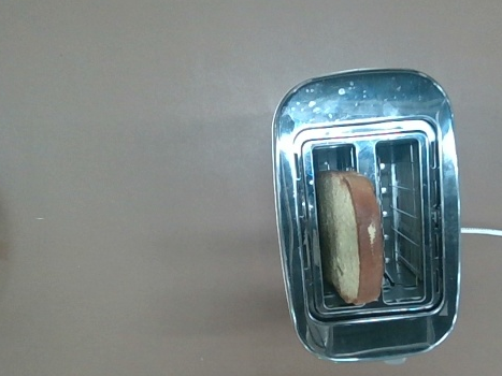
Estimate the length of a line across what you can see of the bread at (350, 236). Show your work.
Physical span ≈ 10.2 cm
Edge pixels: (346, 172), (355, 303)
Span in pixels = √((355 - 346)² + (303 - 172)²) = 131 px
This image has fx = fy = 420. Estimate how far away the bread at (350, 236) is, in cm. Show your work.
Distance = focal length × physical span / span in pixels = 420 × 10.2 / 131 = 32.7 cm
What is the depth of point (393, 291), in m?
0.387
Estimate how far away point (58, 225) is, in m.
0.535
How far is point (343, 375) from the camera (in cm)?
57.3
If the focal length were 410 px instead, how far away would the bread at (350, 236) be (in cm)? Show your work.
Distance = focal length × physical span / span in pixels = 410 × 10.2 / 131 = 31.9 cm
